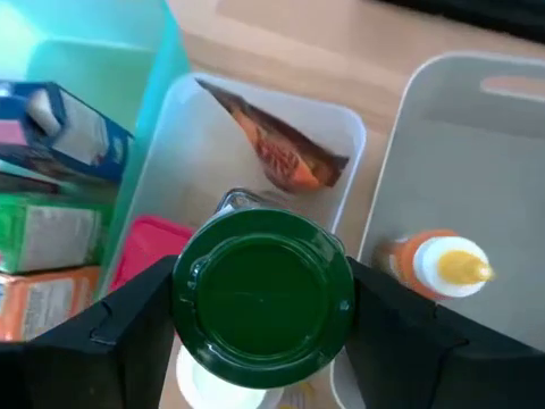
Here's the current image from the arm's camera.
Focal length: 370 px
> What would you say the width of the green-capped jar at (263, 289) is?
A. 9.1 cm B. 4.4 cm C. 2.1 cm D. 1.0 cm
B. 4.4 cm
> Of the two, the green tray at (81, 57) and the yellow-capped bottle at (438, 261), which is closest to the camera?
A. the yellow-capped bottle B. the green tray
A. the yellow-capped bottle
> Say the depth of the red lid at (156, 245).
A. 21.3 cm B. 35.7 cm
A. 21.3 cm
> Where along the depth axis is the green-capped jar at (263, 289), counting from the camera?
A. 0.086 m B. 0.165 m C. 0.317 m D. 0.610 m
A. 0.086 m
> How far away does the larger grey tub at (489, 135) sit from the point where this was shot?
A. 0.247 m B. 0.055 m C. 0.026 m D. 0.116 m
A. 0.247 m
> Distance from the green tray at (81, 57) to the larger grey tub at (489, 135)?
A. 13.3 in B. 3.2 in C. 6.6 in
A. 13.3 in
